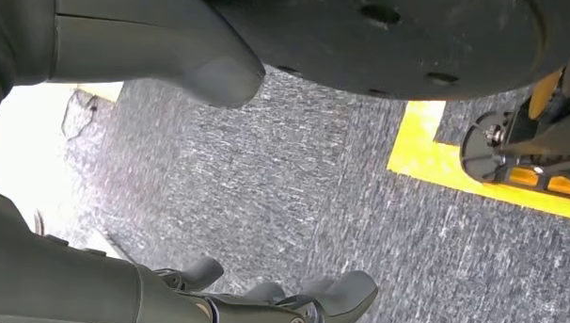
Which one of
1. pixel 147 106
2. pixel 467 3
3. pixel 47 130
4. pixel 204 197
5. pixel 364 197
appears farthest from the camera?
pixel 47 130

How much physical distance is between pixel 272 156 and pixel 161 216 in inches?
19.30

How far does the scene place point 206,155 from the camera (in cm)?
123.9

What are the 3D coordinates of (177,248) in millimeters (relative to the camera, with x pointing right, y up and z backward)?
(-333, -268, -1224)

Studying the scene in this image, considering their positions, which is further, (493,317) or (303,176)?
(303,176)

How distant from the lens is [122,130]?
1616 mm

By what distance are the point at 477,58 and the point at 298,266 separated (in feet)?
2.87

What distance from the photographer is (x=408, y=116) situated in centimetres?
85.8

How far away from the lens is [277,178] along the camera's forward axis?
3.416ft

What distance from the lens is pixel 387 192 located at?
84.4 centimetres

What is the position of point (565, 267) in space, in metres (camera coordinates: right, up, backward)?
(0.431, -0.164, -0.631)

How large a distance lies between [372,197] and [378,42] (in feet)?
2.55

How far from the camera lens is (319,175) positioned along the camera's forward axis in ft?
3.15

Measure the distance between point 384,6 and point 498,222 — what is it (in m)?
0.72

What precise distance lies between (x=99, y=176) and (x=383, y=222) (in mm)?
1278

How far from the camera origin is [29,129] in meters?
2.25

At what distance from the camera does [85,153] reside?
1788mm

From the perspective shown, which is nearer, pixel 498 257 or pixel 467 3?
pixel 467 3

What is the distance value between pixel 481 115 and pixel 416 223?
0.23 metres

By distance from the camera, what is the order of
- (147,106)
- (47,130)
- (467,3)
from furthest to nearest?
(47,130) → (147,106) → (467,3)

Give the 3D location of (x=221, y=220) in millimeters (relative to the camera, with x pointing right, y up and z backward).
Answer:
(-180, -168, -1135)

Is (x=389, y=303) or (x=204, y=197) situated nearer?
(x=389, y=303)

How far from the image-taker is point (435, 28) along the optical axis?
9.6 cm
